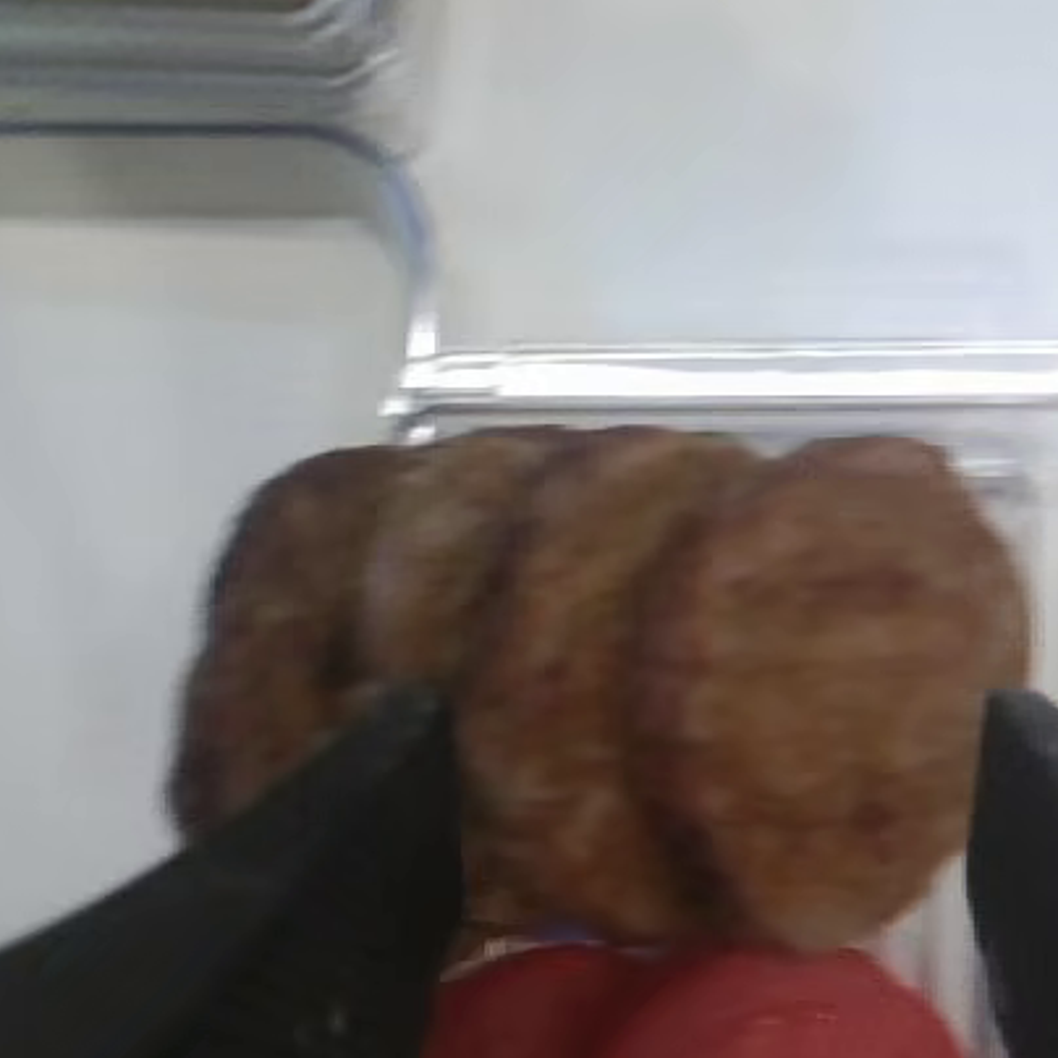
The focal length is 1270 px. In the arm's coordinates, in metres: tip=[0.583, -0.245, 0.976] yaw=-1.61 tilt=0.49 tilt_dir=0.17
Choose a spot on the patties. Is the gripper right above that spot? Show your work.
Patties: at (645, 682)
Going straight down, the gripper lands at: (769, 728)
Offset right in the image ≈ -0.018 m
Offset up in the image ≈ 0.008 m
Image right, in the arm's axes = (cos(yaw), sin(yaw)) = (cos(-1.61), sin(-1.61)) = (-0.039, -0.999)
Image up, in the arm's axes = (-sin(yaw), cos(yaw)) = (0.999, -0.039)
Move = offset right · image right + offset up · image up = -0.018 · (-0.039, -0.999) + 0.008 · (0.999, -0.039) = (0.009, 0.018) m
New position = tip + move = (0.583, -0.245) + (0.009, 0.018) = (0.592, -0.227) m
Distance to move = √(0.009² + 0.018²) = 0.02012 m
Lined up (within 0.02 m)? 0.02012 ≥ 0.02, so no
